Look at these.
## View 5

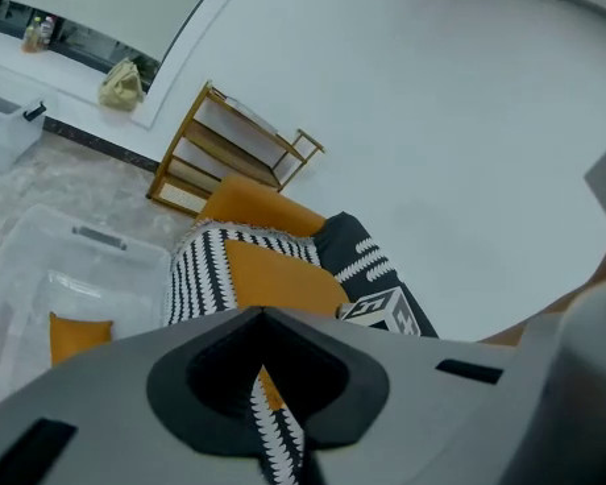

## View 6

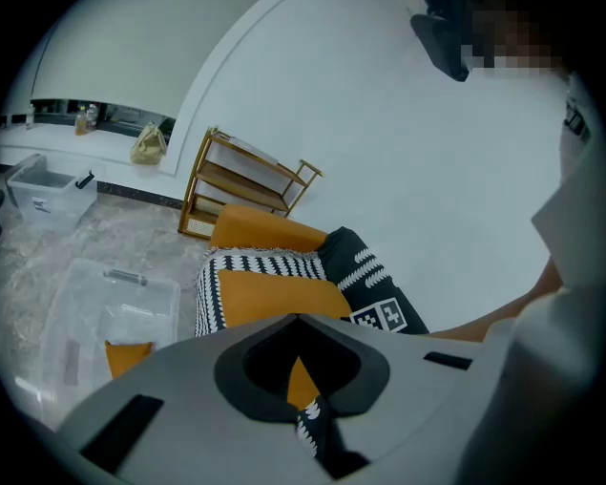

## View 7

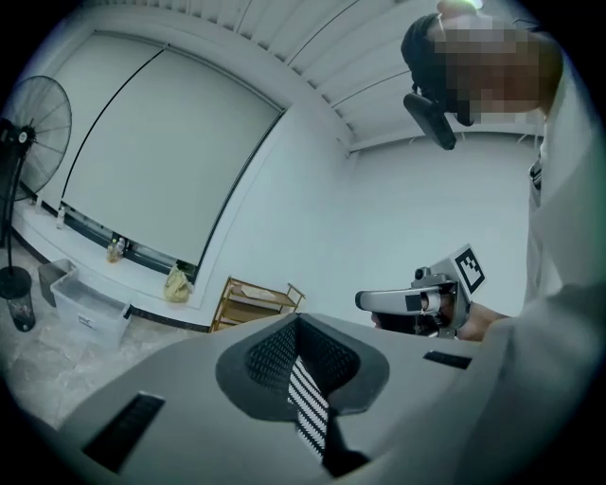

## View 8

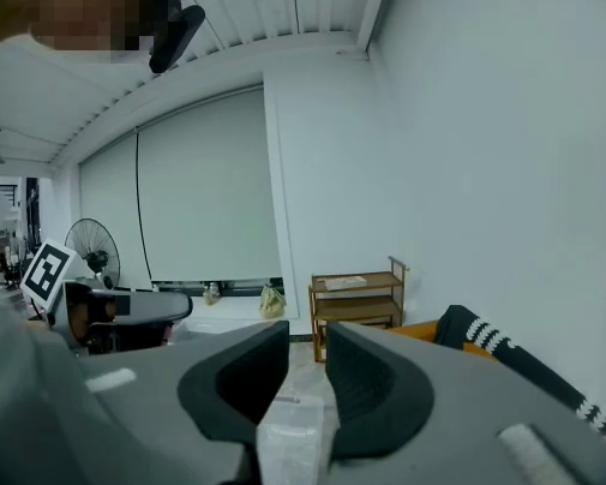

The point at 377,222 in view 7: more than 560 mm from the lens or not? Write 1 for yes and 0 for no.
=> 1
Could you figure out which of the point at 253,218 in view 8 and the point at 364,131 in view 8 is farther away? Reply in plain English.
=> My answer is the point at 253,218 in view 8.
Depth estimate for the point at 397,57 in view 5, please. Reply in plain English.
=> Close to 969 mm.
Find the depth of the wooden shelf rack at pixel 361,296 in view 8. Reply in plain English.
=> About 1517 mm.
